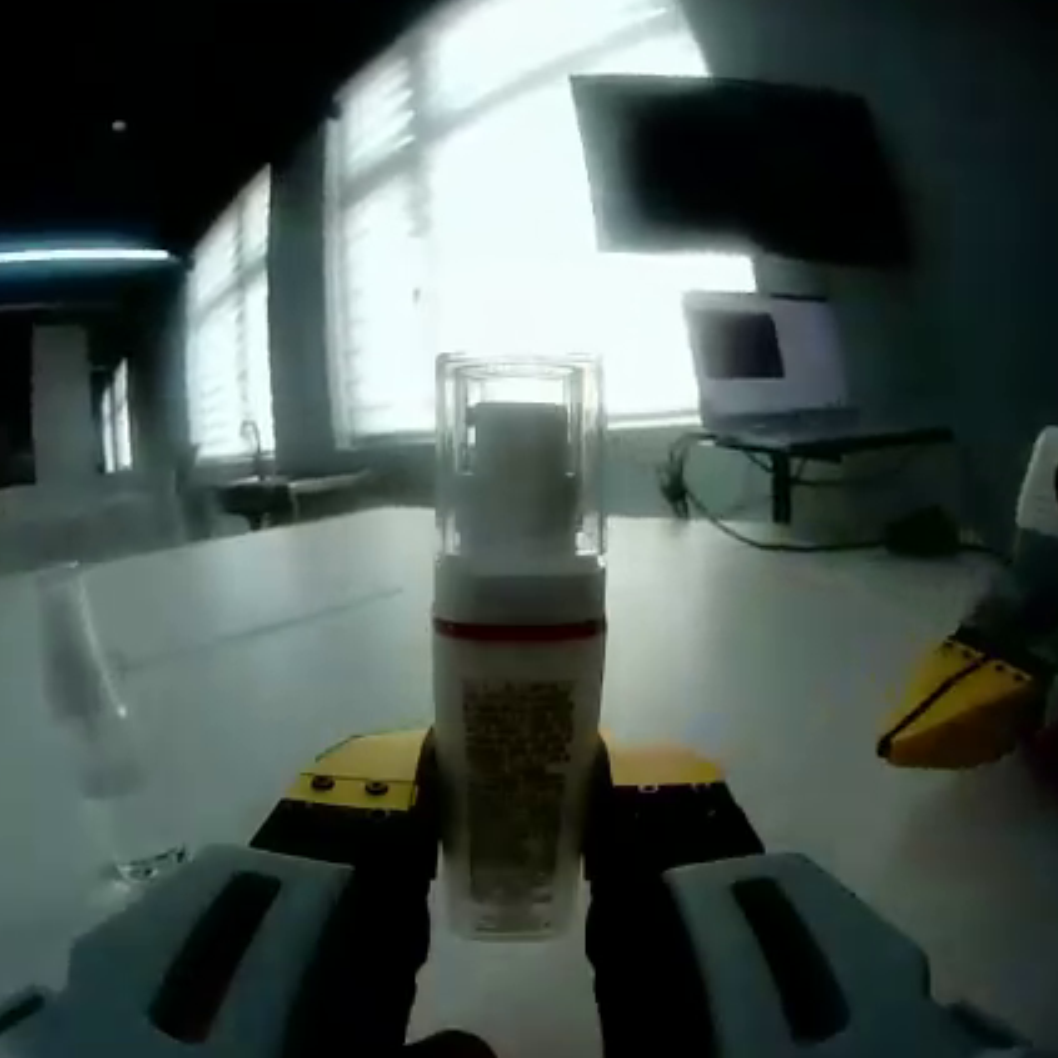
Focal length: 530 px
Teleop here, how wide is the bottle at (516, 616) so I can set the jaws?
2.7 centimeters.
